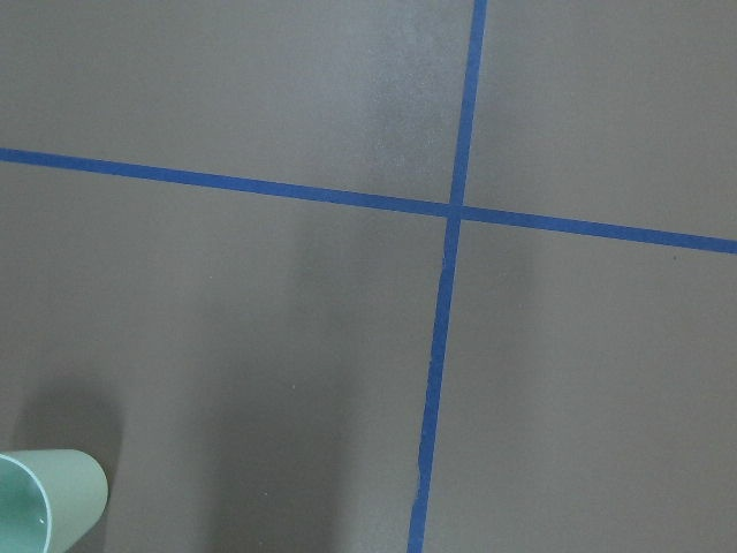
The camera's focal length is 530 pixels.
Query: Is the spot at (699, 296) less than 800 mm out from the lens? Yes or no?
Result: yes
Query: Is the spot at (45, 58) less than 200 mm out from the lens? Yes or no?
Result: no
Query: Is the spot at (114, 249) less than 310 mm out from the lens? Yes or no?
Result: no
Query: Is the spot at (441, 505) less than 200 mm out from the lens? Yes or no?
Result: no
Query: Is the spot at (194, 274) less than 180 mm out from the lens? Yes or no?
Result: no
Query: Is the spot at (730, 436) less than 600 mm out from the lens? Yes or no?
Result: yes
